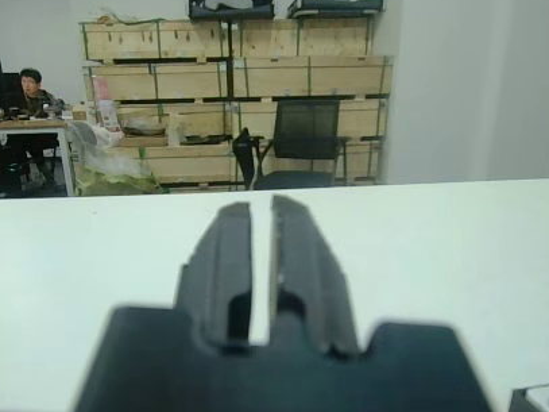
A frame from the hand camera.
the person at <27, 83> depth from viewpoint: 2.8 meters
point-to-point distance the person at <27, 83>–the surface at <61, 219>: 2.8 meters
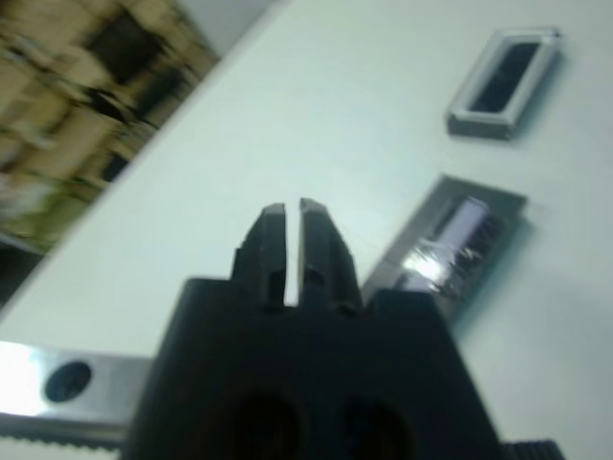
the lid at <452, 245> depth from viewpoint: 0.2 meters
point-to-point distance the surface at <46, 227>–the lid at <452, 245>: 2.4 meters
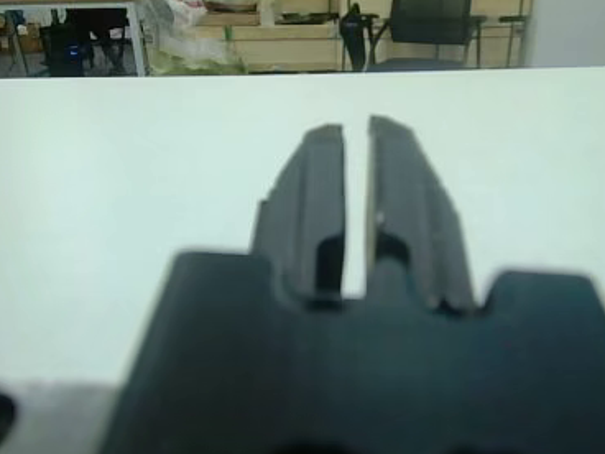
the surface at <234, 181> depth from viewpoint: 0.4 meters
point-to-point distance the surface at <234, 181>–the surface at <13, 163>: 0.2 meters
